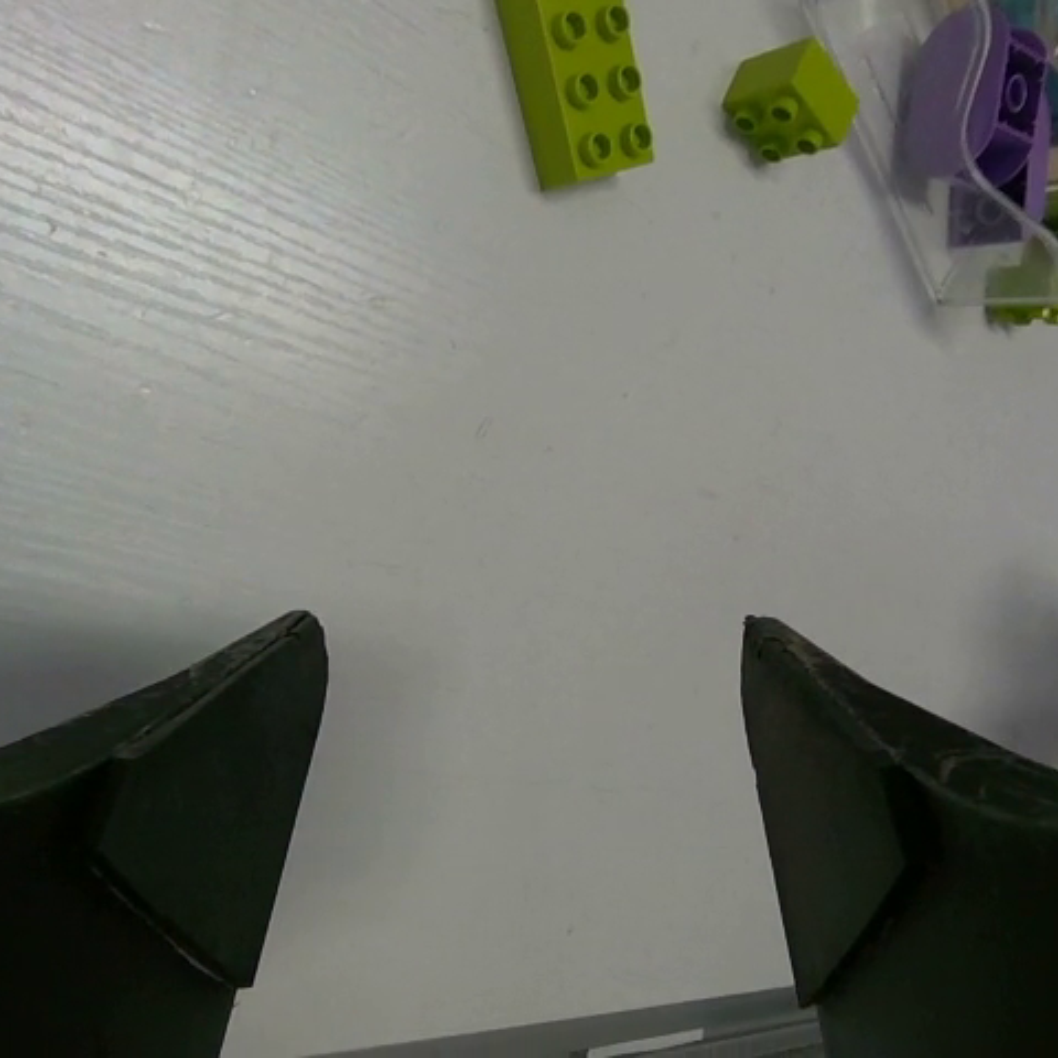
How much distance separates the camera from the long lime green lego seen at (569,45)? Give it in cm. A rough figure will do.
Answer: Approx. 24 cm.
Tell me how far into the scene the small green lego seen at (790,104) sits, measured from the camera. Give it in cm. A rough figure will do.
Answer: Approx. 28 cm.
Tell me the width of the small green lego seen at (790,104) in the real world. Give it in cm. A rough figure will do.
Answer: Approx. 4 cm.
